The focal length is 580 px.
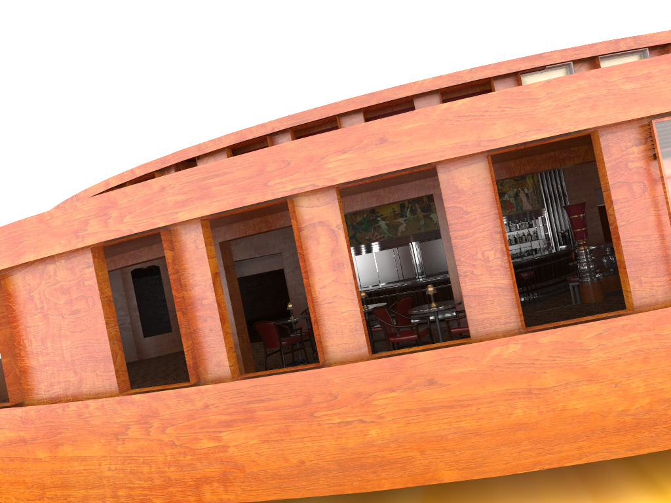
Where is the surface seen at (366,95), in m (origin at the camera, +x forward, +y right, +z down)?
(7.45, 0.40, -2.10)

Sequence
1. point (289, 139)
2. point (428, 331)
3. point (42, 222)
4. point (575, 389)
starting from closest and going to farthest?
point (575, 389) < point (42, 222) < point (428, 331) < point (289, 139)

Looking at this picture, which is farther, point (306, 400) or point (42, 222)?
point (42, 222)

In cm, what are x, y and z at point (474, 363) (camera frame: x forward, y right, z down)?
(458, 110, 82)

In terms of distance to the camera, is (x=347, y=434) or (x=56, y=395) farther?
(x=56, y=395)

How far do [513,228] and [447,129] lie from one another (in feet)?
42.8

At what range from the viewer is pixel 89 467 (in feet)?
18.8

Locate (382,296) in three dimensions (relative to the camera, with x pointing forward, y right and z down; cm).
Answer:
(1436, 116, 91)

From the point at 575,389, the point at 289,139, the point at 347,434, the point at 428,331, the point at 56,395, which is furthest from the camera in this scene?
the point at 289,139

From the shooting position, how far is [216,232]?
813cm

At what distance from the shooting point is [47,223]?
572 centimetres

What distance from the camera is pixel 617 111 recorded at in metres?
4.45

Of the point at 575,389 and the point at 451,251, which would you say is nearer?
the point at 575,389

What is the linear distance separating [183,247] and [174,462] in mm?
1971

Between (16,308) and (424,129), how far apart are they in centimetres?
485

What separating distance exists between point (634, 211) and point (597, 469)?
7.94ft

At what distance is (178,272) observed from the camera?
5414 mm

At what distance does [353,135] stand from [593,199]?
13.7 metres

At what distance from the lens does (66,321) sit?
19.8ft

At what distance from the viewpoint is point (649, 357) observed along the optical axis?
14.6 feet

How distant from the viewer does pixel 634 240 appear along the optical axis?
15.3ft

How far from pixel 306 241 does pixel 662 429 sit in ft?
10.4

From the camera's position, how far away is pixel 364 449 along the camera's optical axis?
477 cm
